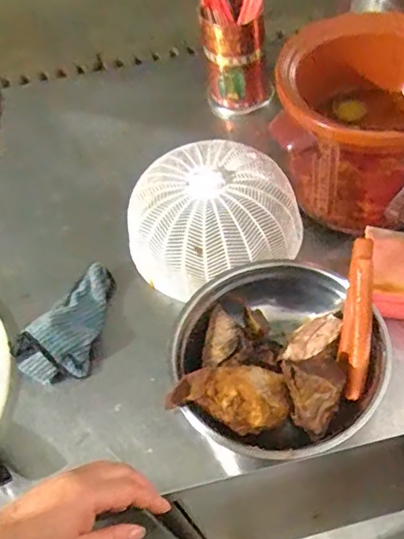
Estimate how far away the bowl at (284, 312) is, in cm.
62.3
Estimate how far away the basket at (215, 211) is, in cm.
73.1
